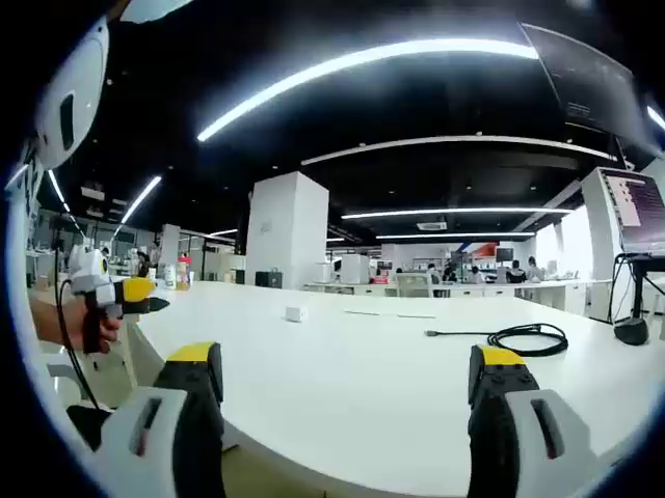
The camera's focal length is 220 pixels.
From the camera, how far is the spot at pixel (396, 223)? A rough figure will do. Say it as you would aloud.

five hundred forty-eight centimetres

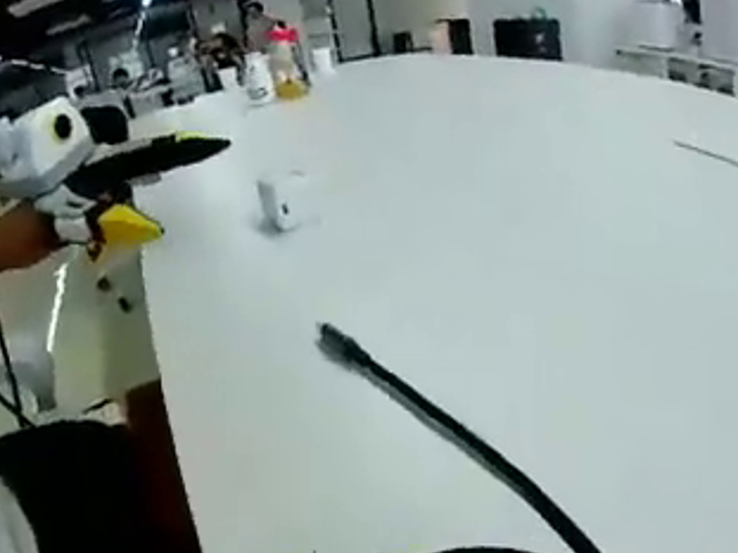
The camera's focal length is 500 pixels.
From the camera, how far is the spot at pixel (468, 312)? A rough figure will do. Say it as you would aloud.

twenty-five centimetres

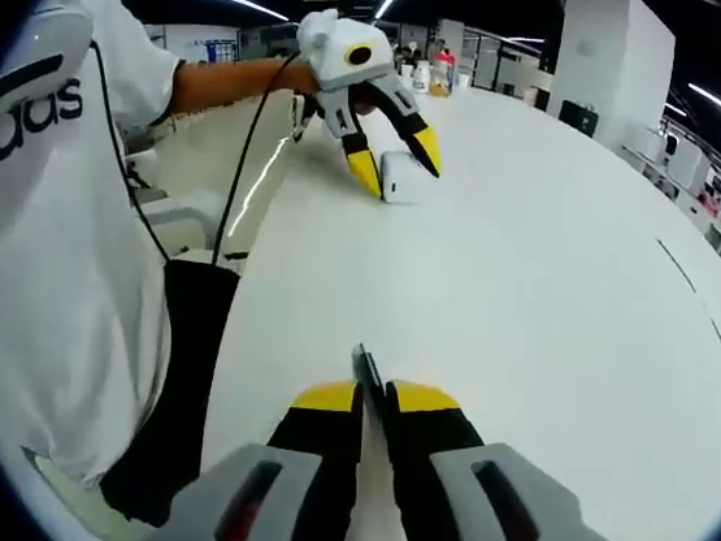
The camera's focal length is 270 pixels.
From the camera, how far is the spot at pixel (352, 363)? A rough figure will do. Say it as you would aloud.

fourteen centimetres

